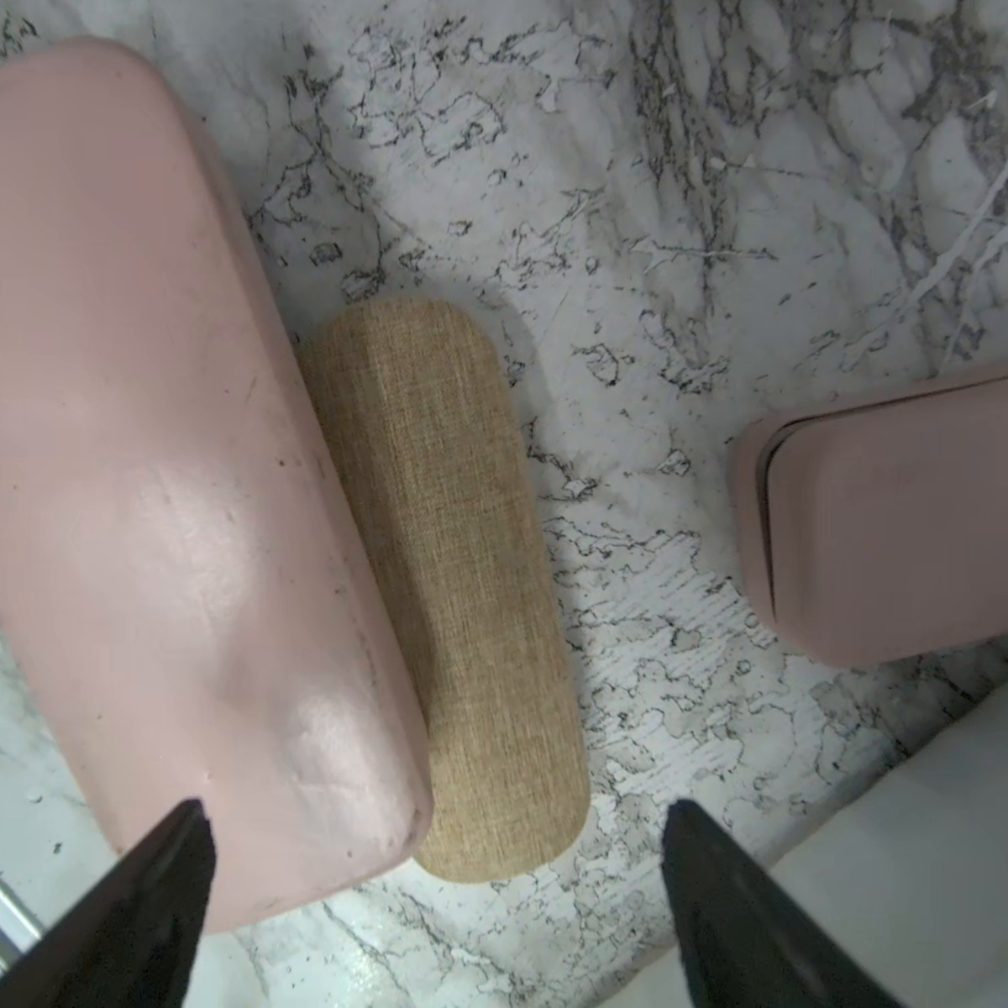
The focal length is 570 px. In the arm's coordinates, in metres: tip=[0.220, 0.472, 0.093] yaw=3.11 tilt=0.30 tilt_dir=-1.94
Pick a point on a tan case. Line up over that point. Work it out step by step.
Tan case: at (447, 592)
Where the gripper would land: (427, 681)
Error right in the picture ≈ 0.004 m
Error up in the picture ≈ 0.021 m
Picture right, in the arm's axes = (cos(yaw), sin(yaw)) = (cos(3.11), sin(3.11)) = (-1.000, 0.032)
Picture up, in the arm's axes = (-sin(yaw), cos(yaw)) = (-0.032, -1.000)
Move = error right × picture right + error up × picture up = 0.004 × (-1.000, 0.032) + 0.021 × (-0.032, -1.000) = (-0.005, -0.021) m
Target = tip + move = (0.220, 0.472) + (-0.005, -0.021) = (0.215, 0.451) m
Length of the move = √((-0.005)² + (-0.021)²) = 0.022 m
Already lined up (within 0.02 m)? 0.022 ≥ 0.02, so no
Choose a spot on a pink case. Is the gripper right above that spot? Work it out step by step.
Pink case: at (106, 488)
Where the gripper would land: (427, 681)
Error right in the picture ≈ -0.058 m
Error up in the picture ≈ 0.050 m
Picture right, in the arm's axes = (cos(yaw), sin(yaw)) = (cos(3.11), sin(3.11)) = (-1.000, 0.032)
Picture up, in the arm's axes = (-sin(yaw), cos(yaw)) = (-0.032, -1.000)
Move = error right × picture right + error up × picture up = -0.058 × (-1.000, 0.032) + 0.050 × (-0.032, -1.000) = (0.056, -0.052) m
Target = tip + move = (0.220, 0.472) + (0.056, -0.052) = (0.276, 0.420) m
Length of the move = √(0.056² + (-0.052)²) = 0.076 m
Lined up (within 0.02 m)? 0.076 ≥ 0.02, so no
